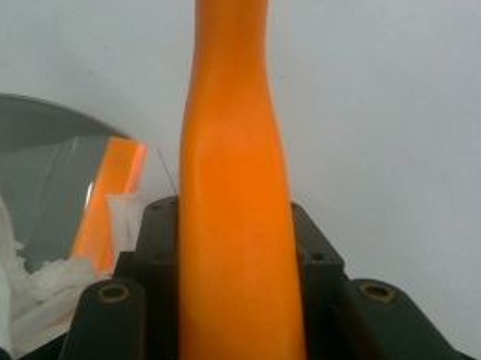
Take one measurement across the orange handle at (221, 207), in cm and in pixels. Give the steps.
Real size ~ 2.3 cm
Edges: (180, 208), (288, 207)
Apparent size = sqrt((288 - 180)**2 + (208 - 207)**2) = 108 px
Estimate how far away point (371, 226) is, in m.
0.153
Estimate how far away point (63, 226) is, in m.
0.173
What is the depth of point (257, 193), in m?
0.082
